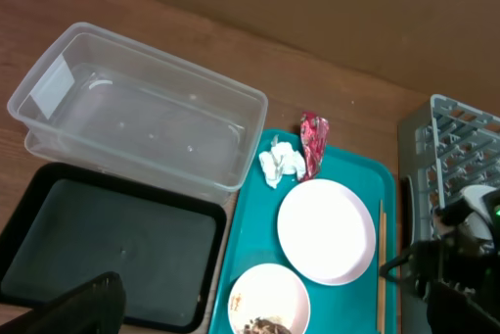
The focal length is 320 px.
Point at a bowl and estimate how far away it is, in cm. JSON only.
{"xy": [269, 297], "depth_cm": 48.2}
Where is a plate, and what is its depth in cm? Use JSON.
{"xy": [326, 226], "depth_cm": 57.2}
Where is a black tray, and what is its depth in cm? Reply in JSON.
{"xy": [95, 223], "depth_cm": 45.9}
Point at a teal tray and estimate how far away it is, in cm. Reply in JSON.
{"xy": [342, 321], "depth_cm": 51.8}
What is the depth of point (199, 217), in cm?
50.9
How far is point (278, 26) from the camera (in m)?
0.689
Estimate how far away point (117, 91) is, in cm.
54.9
